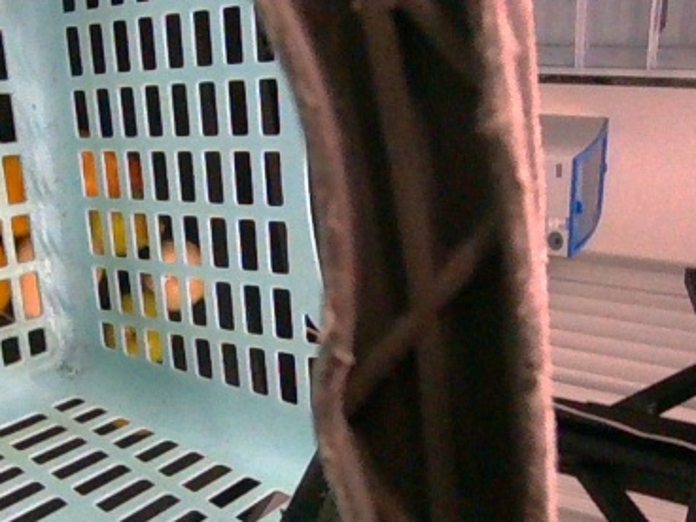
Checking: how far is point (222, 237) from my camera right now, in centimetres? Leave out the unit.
31.1
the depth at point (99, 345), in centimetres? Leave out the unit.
36.2
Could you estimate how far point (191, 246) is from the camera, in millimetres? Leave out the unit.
337
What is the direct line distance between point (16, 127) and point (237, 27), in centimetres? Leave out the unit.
11.9
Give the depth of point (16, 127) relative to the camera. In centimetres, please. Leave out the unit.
33.2
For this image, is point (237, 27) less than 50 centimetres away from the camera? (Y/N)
Y
